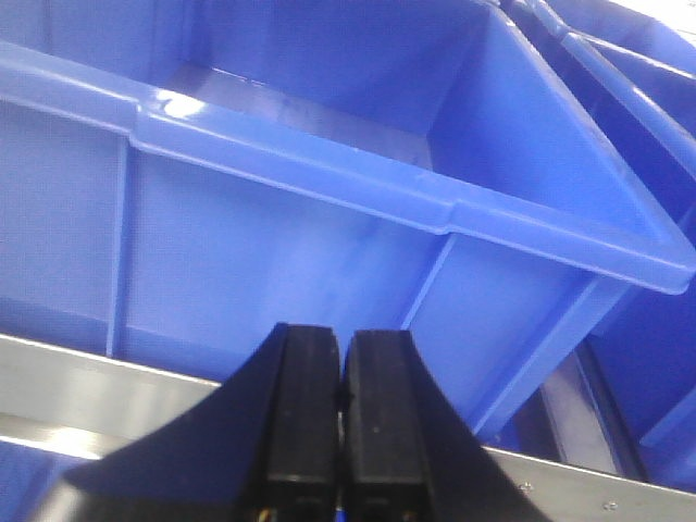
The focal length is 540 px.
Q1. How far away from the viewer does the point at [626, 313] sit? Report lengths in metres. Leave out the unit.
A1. 0.409

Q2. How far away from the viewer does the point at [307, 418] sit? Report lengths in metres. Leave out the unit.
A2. 0.086

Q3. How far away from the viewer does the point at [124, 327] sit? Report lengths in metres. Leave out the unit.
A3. 0.273

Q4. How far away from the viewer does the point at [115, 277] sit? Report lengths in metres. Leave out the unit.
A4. 0.245

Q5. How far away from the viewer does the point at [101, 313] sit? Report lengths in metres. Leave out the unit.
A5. 0.272

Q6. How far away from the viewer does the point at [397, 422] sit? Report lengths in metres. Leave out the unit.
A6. 0.085

